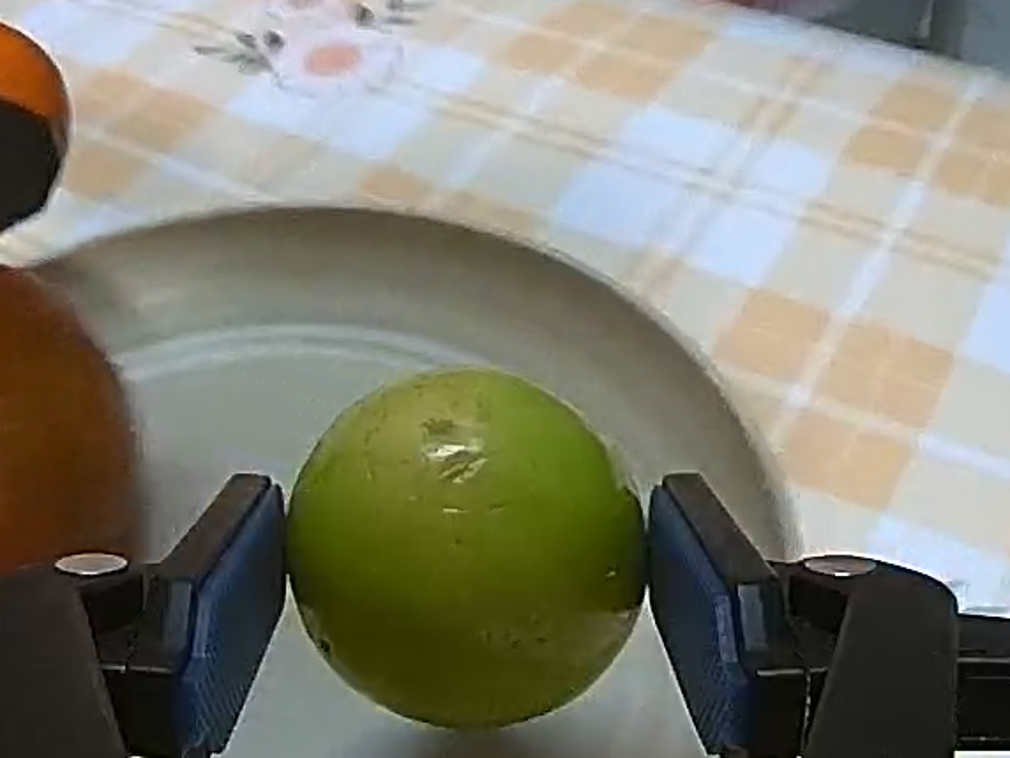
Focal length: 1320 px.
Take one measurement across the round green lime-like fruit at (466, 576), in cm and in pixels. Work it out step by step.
True size: about 4.0 cm
Opposite edges: (466, 366), (466, 732)
Size in pixels = 732 - 366 = 366 px
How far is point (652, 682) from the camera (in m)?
0.210
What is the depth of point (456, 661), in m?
0.129
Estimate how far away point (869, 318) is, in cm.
28.3
